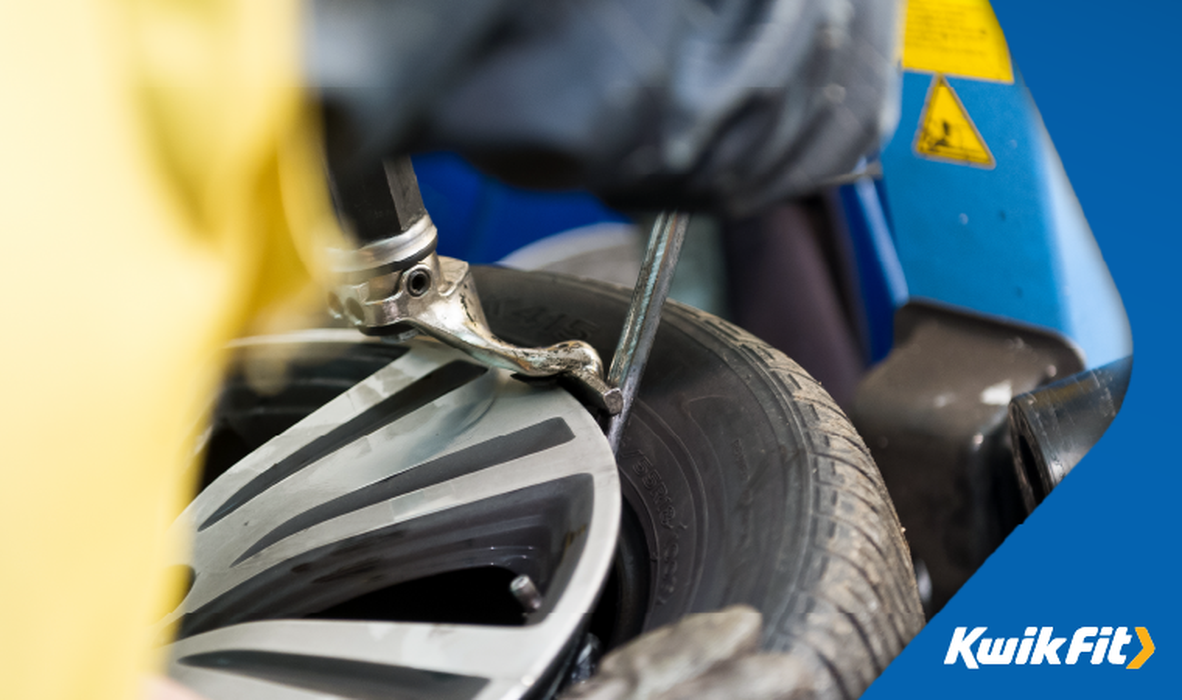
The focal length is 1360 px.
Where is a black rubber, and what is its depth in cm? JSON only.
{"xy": [688, 479], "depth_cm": 70.1}
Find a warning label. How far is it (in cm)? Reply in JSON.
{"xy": [949, 129], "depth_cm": 81.4}
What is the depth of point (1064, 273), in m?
0.802
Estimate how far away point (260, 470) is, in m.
0.768
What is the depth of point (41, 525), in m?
0.391
